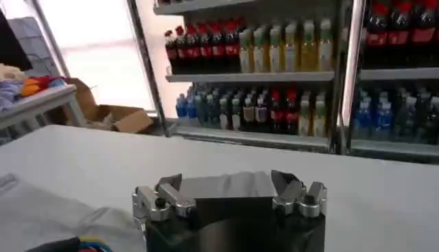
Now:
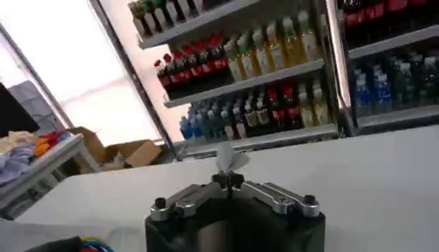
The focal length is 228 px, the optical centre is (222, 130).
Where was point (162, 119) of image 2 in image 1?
[160, 92]
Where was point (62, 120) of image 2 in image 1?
[59, 66]
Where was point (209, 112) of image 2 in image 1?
[208, 96]
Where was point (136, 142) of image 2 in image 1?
[129, 108]
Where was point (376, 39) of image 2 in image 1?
[392, 66]
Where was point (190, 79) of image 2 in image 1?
[197, 58]
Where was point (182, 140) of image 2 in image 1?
[175, 117]
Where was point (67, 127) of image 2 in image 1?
[62, 74]
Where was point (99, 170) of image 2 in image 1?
[86, 127]
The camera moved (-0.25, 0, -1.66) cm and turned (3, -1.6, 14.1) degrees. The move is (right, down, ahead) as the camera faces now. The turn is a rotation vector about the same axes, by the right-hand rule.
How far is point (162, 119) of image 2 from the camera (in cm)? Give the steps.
In image 1: (160, 92)
Lens distortion: small
With the camera's turn undone = (160, 92) rotated by (-3, 1.6, -14.1) degrees = (161, 120)
Shift in x = 161 - 162 = -1 px, too small to triangulate
Depth by eye ~ 223.1 cm
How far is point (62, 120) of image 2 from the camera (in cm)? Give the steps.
In image 1: (59, 66)
Lens distortion: small
With the camera's turn undone = (59, 66) rotated by (-3, 1.6, -14.1) degrees = (61, 119)
Shift in x = 61 - 62 = -1 px, too small to triangulate
Depth by eye ~ 272.6 cm
